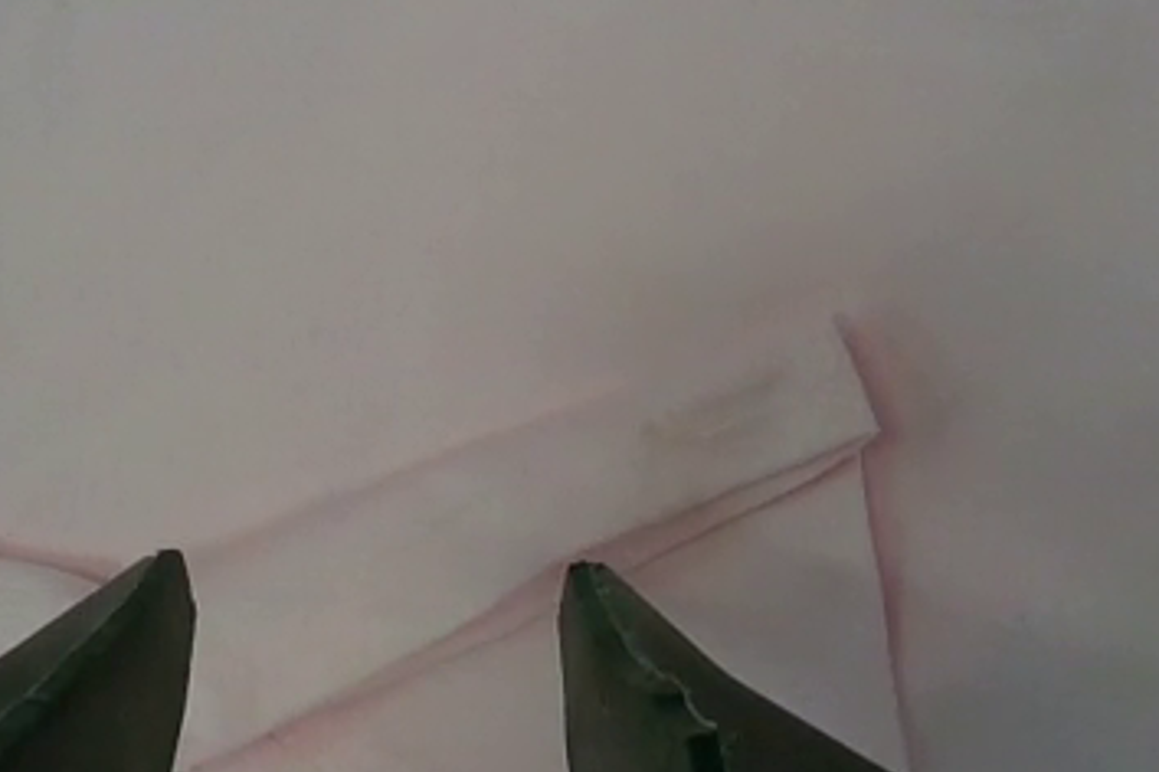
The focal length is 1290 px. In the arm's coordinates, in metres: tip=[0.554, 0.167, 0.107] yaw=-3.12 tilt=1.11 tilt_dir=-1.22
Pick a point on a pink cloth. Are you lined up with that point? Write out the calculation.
Pink cloth: pixel (823, 135)
Where the gripper would land, going straight down: (656, 598)
Error right in the image ≈ 0.032 m
Error up in the image ≈ 0.073 m
Image right, in the arm's axes = (cos(yaw), sin(yaw)) = (cos(-3.12), sin(-3.12)) = (-1.000, -0.022)
Image up, in the arm's axes = (-sin(yaw), cos(yaw)) = (0.022, -1.000)
Move = error right · image right + error up · image up = 0.032 · (-1.000, -0.022) + 0.073 · (0.022, -1.000) = (-0.030, -0.074) m
Goal = tip + move = (0.554, 0.167) + (-0.030, -0.074) = (0.524, 0.093) m
Distance to move = √((-0.030)² + (-0.074)²) = 0.080 m
Lined up (within 0.02 m)? 0.080 ≥ 0.02, so no
